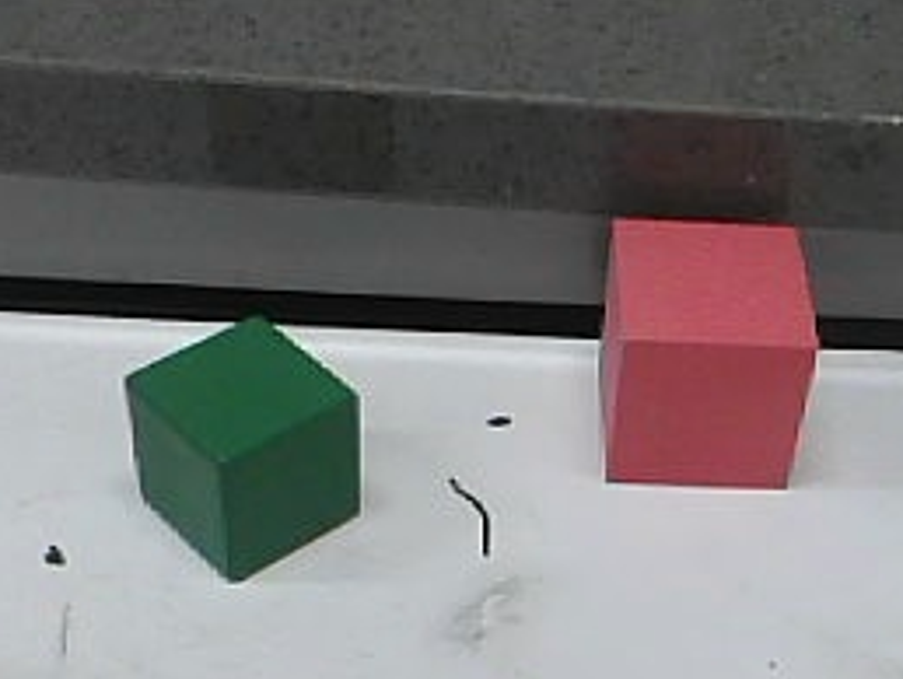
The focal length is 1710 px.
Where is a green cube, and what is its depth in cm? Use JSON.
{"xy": [243, 425], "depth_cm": 47.8}
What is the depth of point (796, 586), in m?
0.52
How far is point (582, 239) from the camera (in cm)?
57.2
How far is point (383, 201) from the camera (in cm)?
55.7
